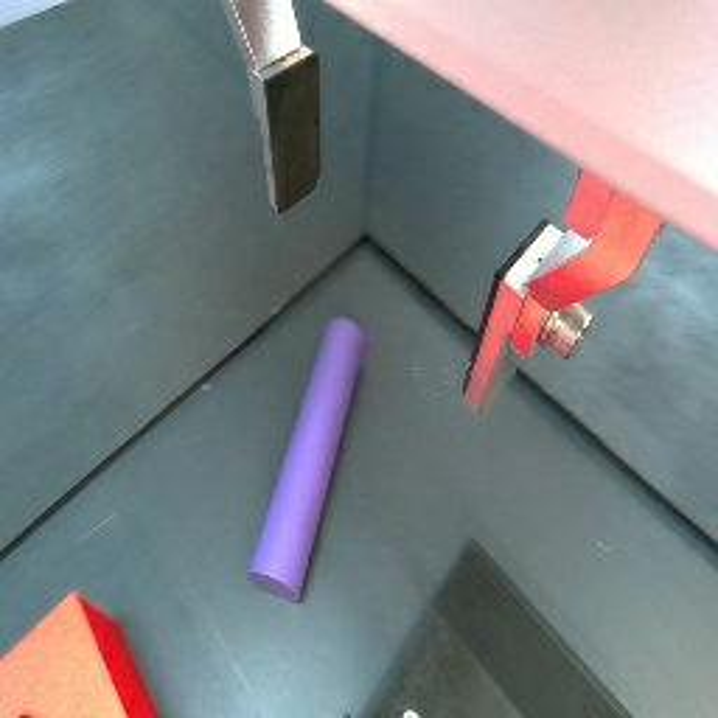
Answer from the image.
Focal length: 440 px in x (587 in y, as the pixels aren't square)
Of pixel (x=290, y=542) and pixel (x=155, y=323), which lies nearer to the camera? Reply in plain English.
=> Depth-wise, of pixel (x=290, y=542) and pixel (x=155, y=323), the nearer is pixel (x=290, y=542).
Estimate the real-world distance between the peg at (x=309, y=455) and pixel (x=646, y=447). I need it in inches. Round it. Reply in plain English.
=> The segment joining the peg at (x=309, y=455) and pixel (x=646, y=447) has a length of 9 inches.
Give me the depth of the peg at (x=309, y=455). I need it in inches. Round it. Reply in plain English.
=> The distance between the lens and the peg at (x=309, y=455) is 11 inches.
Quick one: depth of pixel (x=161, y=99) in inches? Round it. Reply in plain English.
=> The camera sees pixel (x=161, y=99) at a depth of 12 inches.
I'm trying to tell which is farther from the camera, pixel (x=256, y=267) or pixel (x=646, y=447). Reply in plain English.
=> Ranking pixel (x=256, y=267) and pixel (x=646, y=447) by depth, the farther comes out as pixel (x=256, y=267).
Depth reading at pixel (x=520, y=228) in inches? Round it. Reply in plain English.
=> Looking through the camera, pixel (x=520, y=228) is about 13 inches away.
